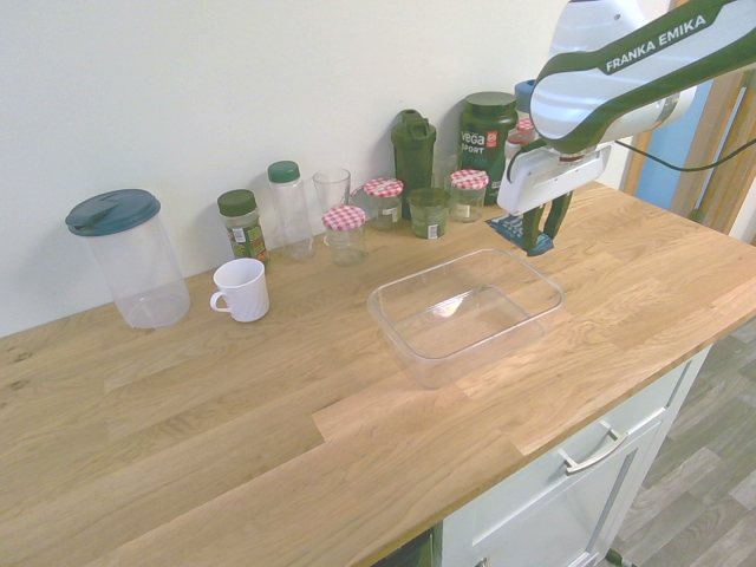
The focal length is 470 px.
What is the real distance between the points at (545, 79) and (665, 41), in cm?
12.0
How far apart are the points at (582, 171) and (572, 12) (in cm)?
22.3
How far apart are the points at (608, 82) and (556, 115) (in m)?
0.057
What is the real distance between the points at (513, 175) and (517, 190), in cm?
2.1
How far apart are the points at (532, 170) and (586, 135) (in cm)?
14.3
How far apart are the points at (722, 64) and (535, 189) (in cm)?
29.1
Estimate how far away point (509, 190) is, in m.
0.628
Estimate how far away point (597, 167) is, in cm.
69.4
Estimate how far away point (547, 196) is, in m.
0.662
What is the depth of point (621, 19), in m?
0.502
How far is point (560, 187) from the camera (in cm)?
66.8
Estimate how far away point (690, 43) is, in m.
0.362
